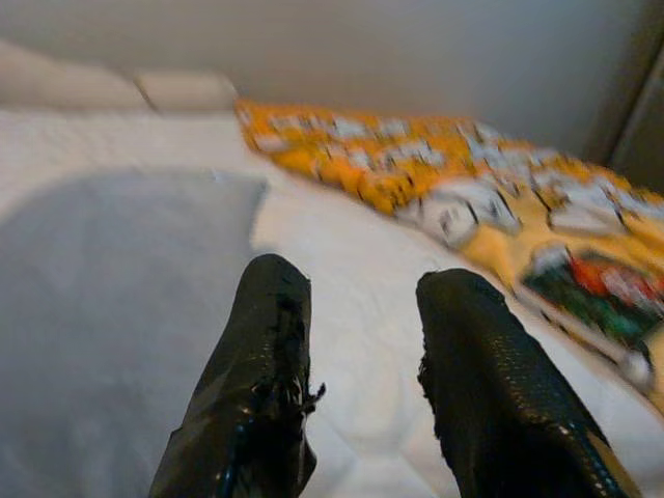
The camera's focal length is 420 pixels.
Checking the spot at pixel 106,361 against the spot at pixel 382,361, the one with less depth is the spot at pixel 106,361.
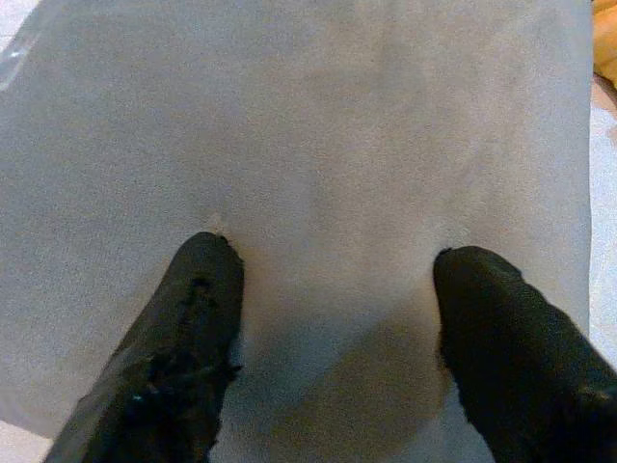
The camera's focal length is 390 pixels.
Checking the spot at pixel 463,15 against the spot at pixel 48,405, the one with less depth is the spot at pixel 48,405.
